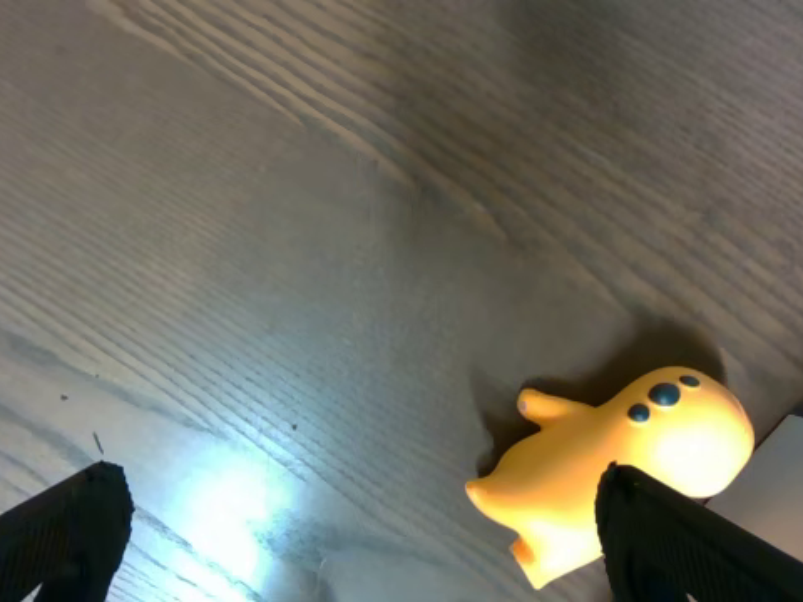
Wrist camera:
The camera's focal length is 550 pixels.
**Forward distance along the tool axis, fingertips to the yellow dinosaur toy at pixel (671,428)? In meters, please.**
0.133 meters

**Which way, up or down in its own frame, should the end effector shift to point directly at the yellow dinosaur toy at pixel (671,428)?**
down

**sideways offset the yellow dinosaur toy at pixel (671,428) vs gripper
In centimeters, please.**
right 15.0 centimeters

